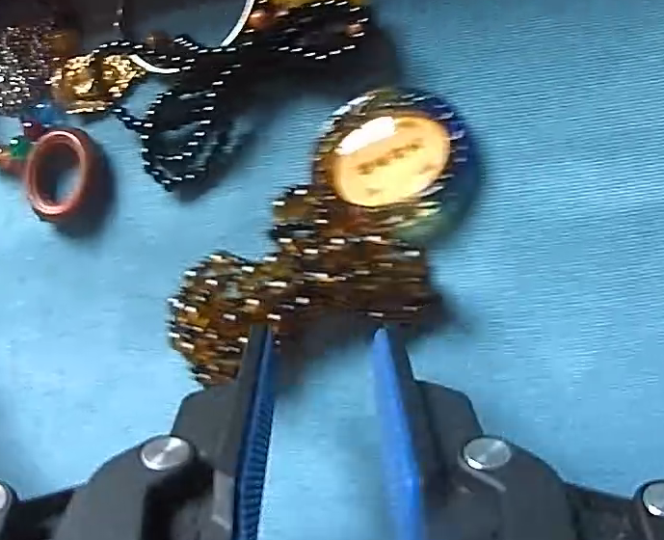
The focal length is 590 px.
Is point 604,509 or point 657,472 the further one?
point 657,472

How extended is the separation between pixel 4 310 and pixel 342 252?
122 millimetres

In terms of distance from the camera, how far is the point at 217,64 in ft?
0.47

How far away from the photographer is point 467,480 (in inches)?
3.11

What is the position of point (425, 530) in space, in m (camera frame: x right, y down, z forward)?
(0.012, 0.035, 0.074)

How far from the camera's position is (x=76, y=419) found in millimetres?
171

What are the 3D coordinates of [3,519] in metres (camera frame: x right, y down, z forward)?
(-0.042, 0.034, 0.064)

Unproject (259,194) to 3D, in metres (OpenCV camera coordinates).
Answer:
(-0.019, -0.020, 0.153)

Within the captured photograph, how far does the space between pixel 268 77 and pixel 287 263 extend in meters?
0.05

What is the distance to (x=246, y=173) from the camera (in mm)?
154

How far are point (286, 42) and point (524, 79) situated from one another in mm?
60

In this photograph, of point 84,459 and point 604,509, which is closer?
point 604,509

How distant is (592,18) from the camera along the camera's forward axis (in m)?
0.13

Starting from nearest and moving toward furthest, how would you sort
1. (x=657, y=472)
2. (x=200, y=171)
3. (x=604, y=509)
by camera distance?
(x=604, y=509) < (x=657, y=472) < (x=200, y=171)

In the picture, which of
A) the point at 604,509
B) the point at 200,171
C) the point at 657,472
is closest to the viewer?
the point at 604,509

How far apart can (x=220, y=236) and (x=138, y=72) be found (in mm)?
57

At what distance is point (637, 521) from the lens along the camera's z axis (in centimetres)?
6.8

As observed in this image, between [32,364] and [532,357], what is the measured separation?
0.498ft

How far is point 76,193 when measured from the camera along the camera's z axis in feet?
0.52

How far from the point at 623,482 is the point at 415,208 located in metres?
0.09

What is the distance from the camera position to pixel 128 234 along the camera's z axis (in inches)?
6.47

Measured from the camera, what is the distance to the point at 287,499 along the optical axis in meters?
0.15
